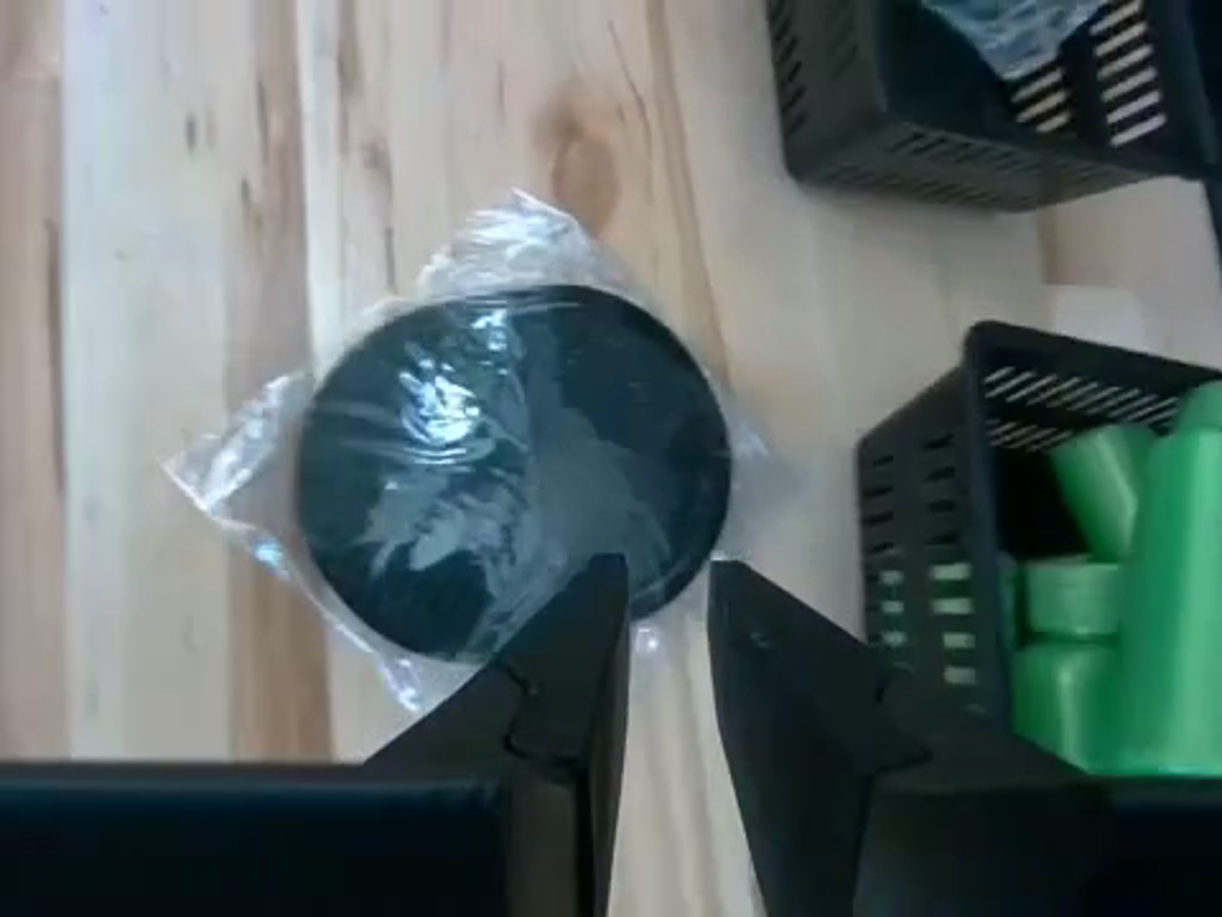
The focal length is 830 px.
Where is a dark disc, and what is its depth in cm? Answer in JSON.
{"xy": [518, 431], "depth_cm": 17.3}
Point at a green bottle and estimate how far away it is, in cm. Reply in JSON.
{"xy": [1218, 696], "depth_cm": 14.8}
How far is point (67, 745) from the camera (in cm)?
14.0
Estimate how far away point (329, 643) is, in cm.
15.9
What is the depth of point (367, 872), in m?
0.035
